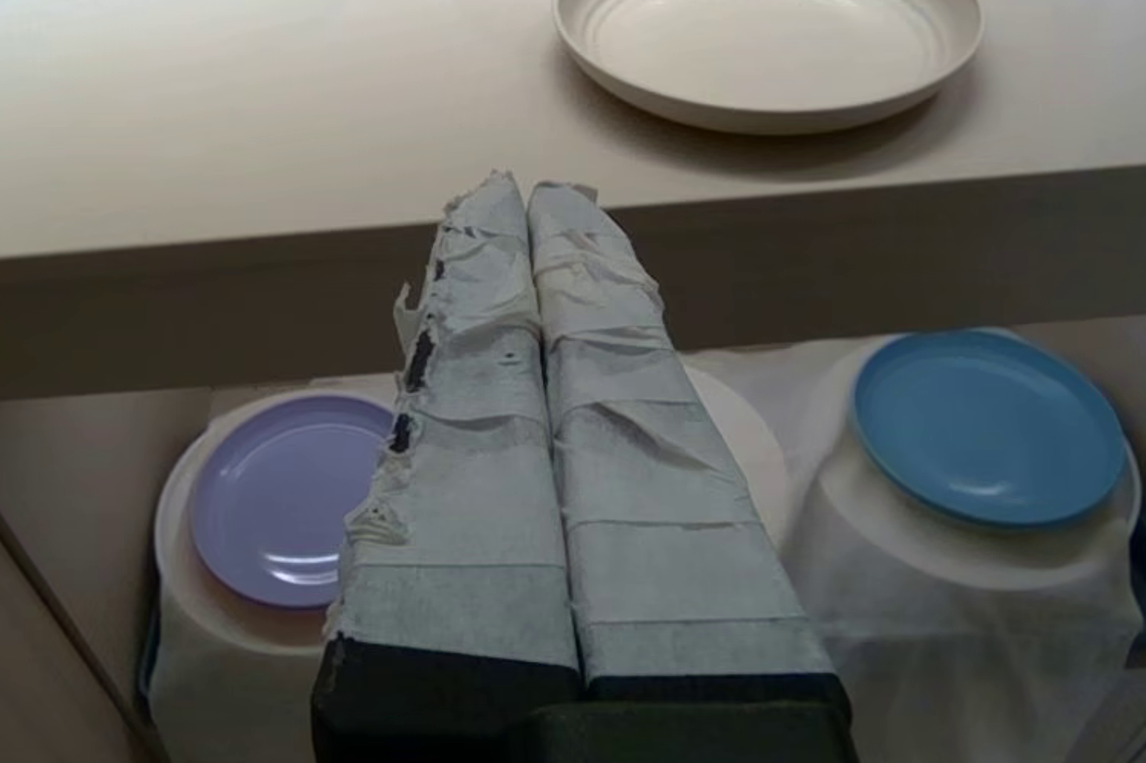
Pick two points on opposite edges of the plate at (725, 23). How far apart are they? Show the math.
Physical size ~ 19.9 cm
Opposite edges: (557, 23), (981, 23)
Size in the image = 981 - 557 = 424 px
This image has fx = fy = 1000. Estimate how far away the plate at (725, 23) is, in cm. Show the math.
Depth = focal length * physical size / size in the image = 1000 * 19.9 / 424 = 46.9 cm
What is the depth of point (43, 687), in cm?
61.7
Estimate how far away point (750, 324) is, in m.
0.464
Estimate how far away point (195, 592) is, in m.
0.760
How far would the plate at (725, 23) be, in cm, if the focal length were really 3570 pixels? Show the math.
Depth = focal length * physical size / size in the image = 3570 * 19.9 / 424 = 167.6 cm
